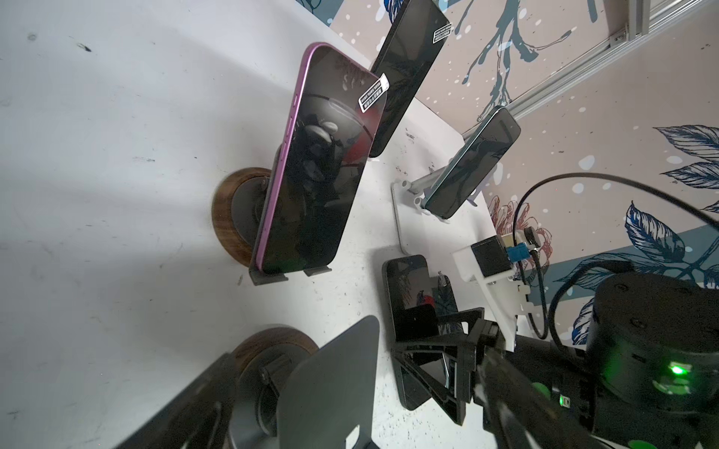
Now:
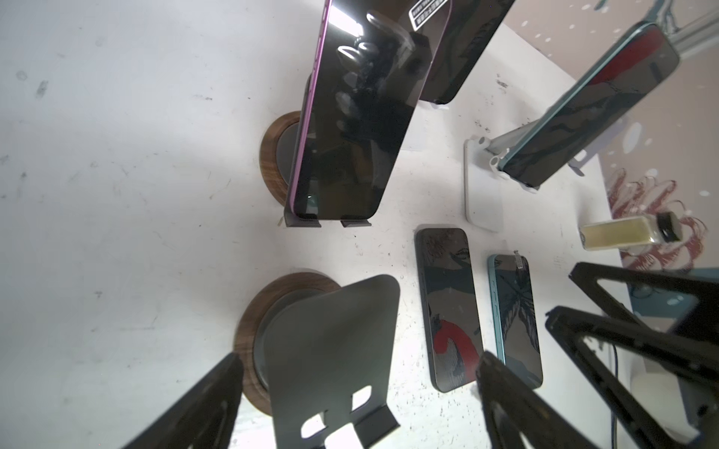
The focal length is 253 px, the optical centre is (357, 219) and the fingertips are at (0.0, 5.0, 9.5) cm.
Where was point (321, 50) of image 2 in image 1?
[292, 128]
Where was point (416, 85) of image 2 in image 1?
[365, 151]
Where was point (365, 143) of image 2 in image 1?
[327, 202]
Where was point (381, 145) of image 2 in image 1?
[340, 203]
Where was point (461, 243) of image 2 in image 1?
[402, 272]
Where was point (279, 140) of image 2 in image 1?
[233, 198]
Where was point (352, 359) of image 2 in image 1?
[346, 401]
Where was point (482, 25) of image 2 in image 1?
[398, 99]
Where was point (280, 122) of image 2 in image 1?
[231, 180]
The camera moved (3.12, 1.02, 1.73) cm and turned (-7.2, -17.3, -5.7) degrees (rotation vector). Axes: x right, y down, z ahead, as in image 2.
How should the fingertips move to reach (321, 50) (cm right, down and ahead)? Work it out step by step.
In image 1: (292, 128)
Lens distortion: small
With the camera's turn undone = (292, 128) rotated by (7.2, 17.3, 5.7) degrees = (380, 91)
Disparity in x = 380 − 321 = 59 px
Pixels from centre = 380 − 357 = 23 px
Depth = (focal length × move right − pixels from centre × move ahead) / disparity = (253 × 3.12 − 23 × 1.73) / 59 = (789.36 − 39.79) / 59 = 749.57 / 59 = 12.7 cm
Right of the camera ≈ -1.8 cm
Down from the camera ≈ -8.0 cm
From the fingertips = (right, down, depth) − fingertips = (-1.8, -8.0, 12.7) − (0.0, 5.0, 9.5) = (-1.8, -13.0, 3.2) cm
Between the fingers? no
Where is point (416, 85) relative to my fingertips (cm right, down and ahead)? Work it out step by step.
In image 1: (365, 151)
Lens distortion: small
With the camera's turn undone = (365, 151) rotated by (7.2, 17.3, 5.7) degrees = (456, 115)
Disparity in x = 456 − 416 = 40 px
Pixels from centre = 456 − 357 = 99 px
Depth = (focal length × move right − pixels from centre × move ahead) / disparity = (253 × 3.12 − 99 × 1.73) / 40 = (789.36 − 171.27) / 40 = 618.09 / 40 = 15.5 cm
Right of the camera ≈ 3.6 cm
Down from the camera ≈ -7.6 cm
From the fingertips = (right, down, depth) − fingertips = (3.6, -7.6, 15.5) − (0.0, 5.0, 9.5) = (3.6, -12.6, 6.0) cm
Between the fingers? no
